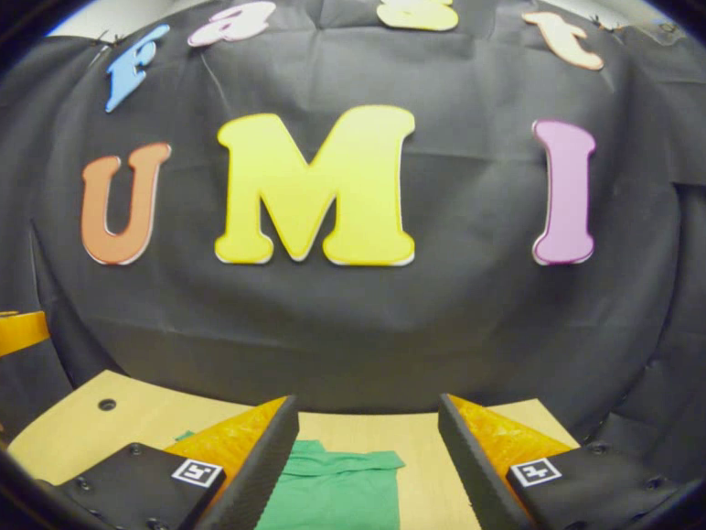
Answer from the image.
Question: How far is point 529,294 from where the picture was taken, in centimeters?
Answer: I'd estimate 45.3 centimeters.

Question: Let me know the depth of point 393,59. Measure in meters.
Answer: It's 0.428 meters away.

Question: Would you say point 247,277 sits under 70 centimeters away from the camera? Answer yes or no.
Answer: Yes

